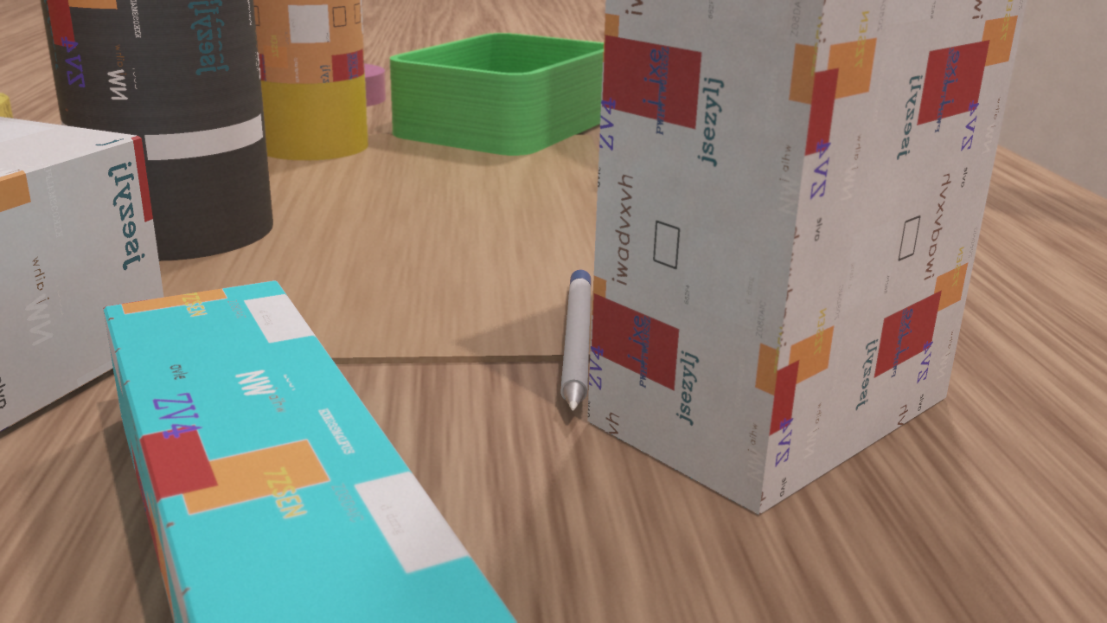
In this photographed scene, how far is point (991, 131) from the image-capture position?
0.271 m

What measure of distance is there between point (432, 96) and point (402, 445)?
32.1 cm

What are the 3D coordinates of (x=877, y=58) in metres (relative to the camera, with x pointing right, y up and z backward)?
(0.070, 0.055, -0.220)

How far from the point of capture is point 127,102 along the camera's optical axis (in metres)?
0.366

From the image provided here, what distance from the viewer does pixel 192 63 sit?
36.9cm

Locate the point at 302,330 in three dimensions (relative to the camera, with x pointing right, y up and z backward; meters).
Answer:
(-0.064, -0.005, -0.259)

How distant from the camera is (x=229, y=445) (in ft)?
0.680

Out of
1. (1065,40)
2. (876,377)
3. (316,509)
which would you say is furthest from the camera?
(1065,40)

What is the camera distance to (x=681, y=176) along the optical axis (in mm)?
239

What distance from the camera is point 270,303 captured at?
27.5 cm

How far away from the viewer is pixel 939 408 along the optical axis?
0.302 m

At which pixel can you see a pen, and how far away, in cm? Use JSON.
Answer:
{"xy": [577, 340], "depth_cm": 31.6}

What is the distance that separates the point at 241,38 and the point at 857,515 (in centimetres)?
28.1

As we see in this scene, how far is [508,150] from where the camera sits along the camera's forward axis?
54.7 cm

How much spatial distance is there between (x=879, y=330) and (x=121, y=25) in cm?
27.5

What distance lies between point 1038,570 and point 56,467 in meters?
0.242

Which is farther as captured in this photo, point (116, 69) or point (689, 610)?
point (116, 69)

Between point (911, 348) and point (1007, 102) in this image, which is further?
point (1007, 102)
